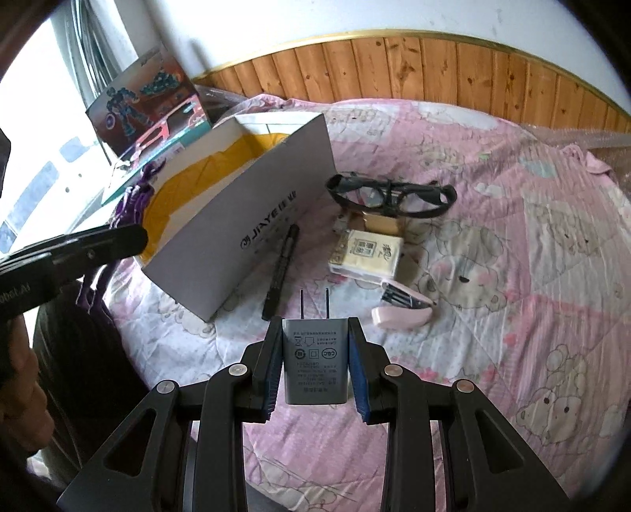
In this image, the depth of the point at (229, 447) is roughly 4 cm.
Measured in 3D, the distance from the point at (229, 447) to the point at (478, 257) is 31 cm.
Between the point at (189, 349) and the point at (429, 104), the distance is 72 cm.
The straight-line distance between the point at (185, 73) and the point at (254, 234) is 90 cm.
Judging by eye, the point at (478, 257) is 25 cm from the camera.
Depth comparison of the point at (189, 349) and the point at (408, 64): the farther is the point at (408, 64).
